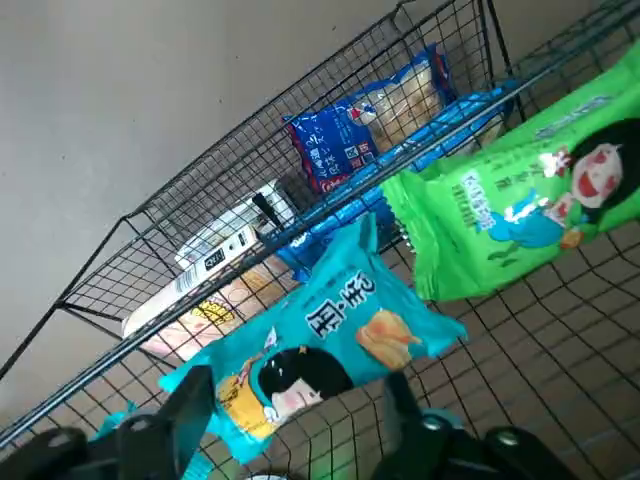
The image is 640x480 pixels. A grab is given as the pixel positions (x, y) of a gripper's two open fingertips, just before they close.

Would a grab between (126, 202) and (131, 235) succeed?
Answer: Yes

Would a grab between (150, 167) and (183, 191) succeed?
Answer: No

